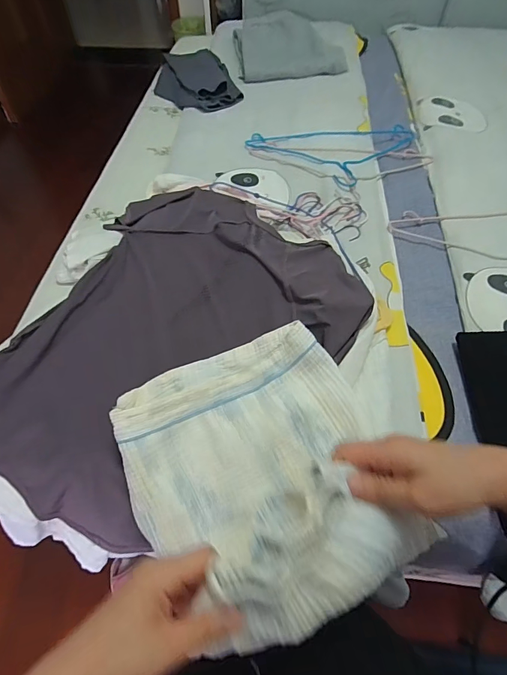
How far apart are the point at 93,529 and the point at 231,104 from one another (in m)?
0.94

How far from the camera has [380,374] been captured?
20.07 inches

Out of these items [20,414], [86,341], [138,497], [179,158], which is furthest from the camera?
[179,158]

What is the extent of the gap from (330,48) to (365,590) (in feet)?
3.96

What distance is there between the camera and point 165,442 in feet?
1.44

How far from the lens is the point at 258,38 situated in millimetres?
1049

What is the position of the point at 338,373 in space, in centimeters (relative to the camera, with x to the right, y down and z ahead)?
(10.2, 4.4, 46.5)

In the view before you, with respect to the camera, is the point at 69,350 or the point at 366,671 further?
the point at 69,350

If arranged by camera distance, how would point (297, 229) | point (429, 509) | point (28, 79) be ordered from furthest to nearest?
point (28, 79)
point (297, 229)
point (429, 509)

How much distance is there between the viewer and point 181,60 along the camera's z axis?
1.07m

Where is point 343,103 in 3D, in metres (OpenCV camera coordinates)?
(0.214, -0.557, 0.911)

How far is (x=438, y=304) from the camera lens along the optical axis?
61.4 centimetres

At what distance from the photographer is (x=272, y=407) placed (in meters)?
0.46

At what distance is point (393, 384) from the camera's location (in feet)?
1.67

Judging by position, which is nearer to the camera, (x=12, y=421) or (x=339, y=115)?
(x=12, y=421)

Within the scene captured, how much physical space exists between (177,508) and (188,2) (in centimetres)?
264.1

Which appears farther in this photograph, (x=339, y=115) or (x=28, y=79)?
(x=28, y=79)

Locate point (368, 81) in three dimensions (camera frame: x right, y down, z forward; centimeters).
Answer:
(30.2, -67.2, 100.7)

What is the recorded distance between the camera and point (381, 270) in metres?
0.64

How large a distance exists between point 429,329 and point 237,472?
0.36 meters

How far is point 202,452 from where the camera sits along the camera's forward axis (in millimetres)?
453

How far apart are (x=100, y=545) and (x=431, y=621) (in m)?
0.77

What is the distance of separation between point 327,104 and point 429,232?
0.44m
